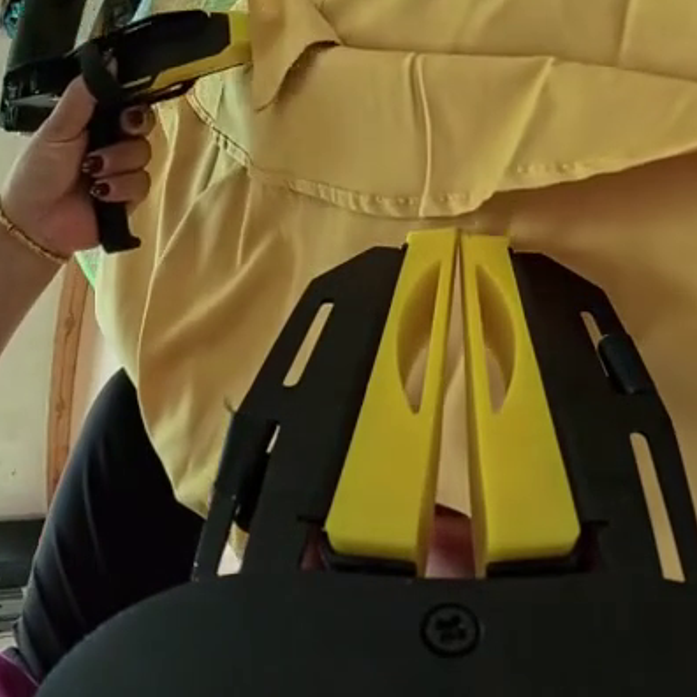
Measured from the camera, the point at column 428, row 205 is 8.5 inches away.
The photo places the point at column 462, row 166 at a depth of 7.9 inches.
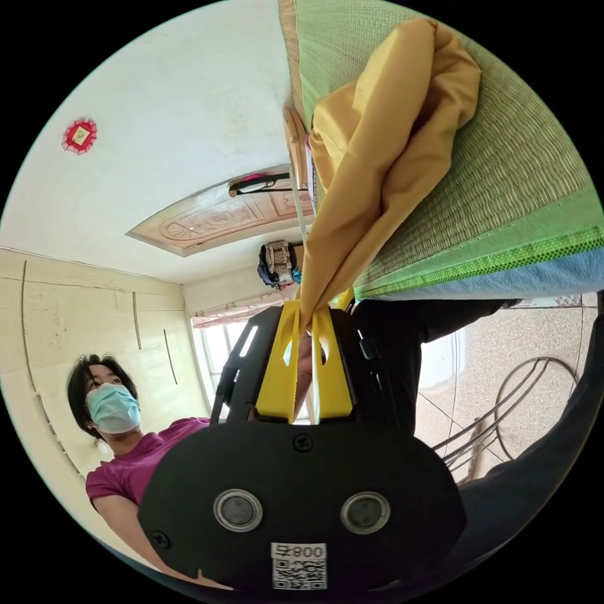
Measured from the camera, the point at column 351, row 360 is 3.1 inches away.
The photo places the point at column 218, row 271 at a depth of 129.7 inches.
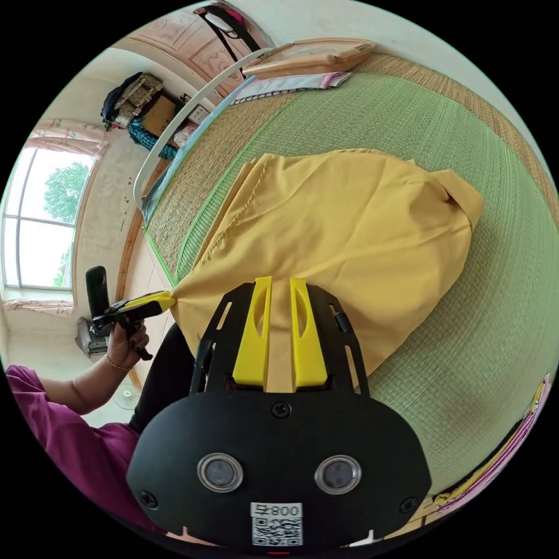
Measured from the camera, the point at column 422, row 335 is 6.2 inches away.
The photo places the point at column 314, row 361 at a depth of 2.6 inches.
